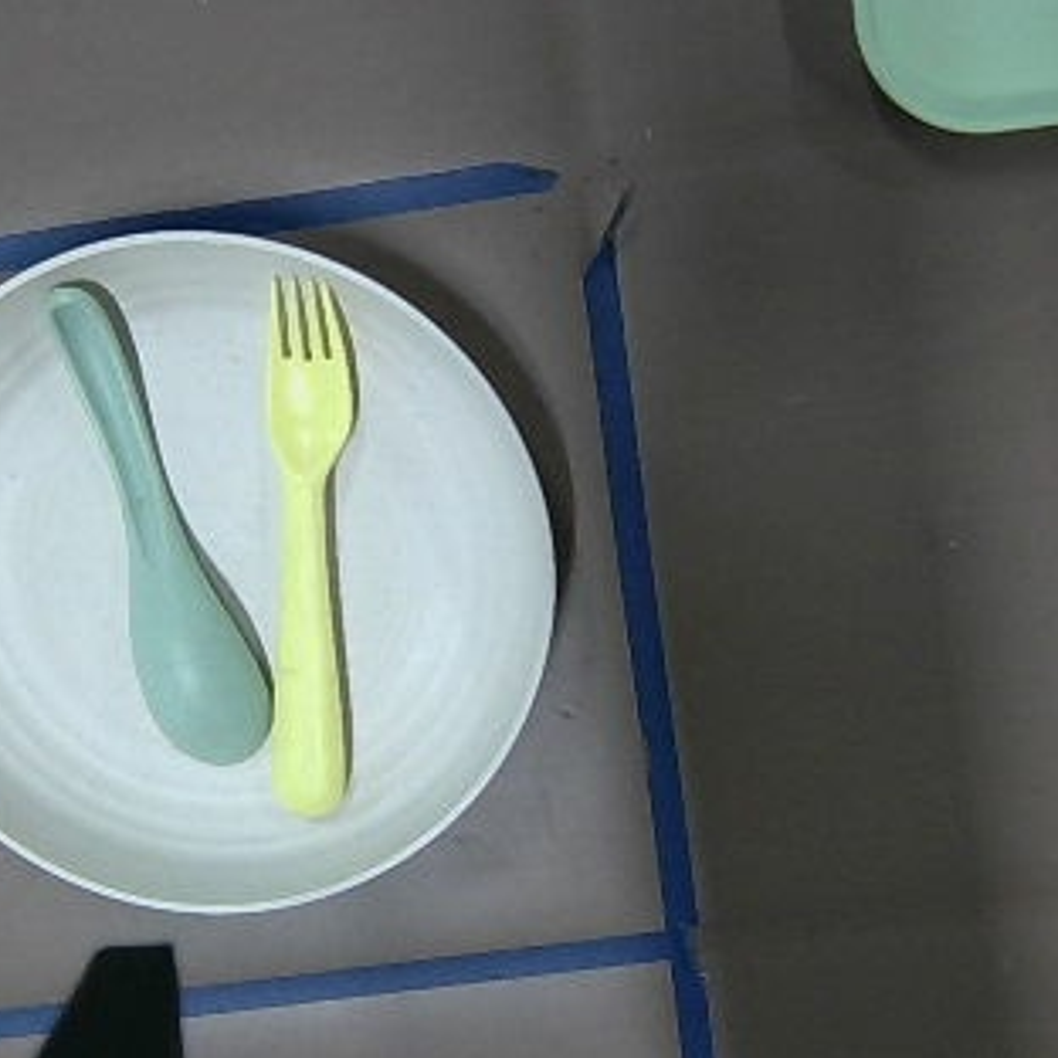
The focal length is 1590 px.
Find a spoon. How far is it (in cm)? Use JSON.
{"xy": [198, 662], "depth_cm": 48.4}
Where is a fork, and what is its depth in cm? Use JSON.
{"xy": [310, 347], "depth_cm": 46.7}
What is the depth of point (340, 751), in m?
0.491
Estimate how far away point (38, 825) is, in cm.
49.8
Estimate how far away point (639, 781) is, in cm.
50.4
